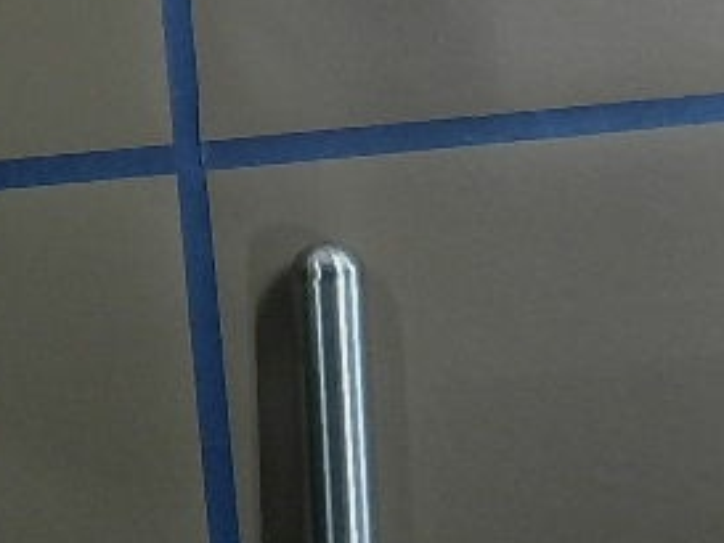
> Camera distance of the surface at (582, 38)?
16.4 inches
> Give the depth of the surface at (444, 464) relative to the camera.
16.3 inches
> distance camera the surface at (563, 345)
16.4 inches
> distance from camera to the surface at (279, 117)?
16.0 inches
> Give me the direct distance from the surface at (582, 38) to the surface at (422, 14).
2.1 inches
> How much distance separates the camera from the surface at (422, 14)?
16.2 inches
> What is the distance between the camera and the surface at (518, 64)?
16.3 inches
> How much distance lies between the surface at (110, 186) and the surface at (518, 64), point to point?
5.6 inches
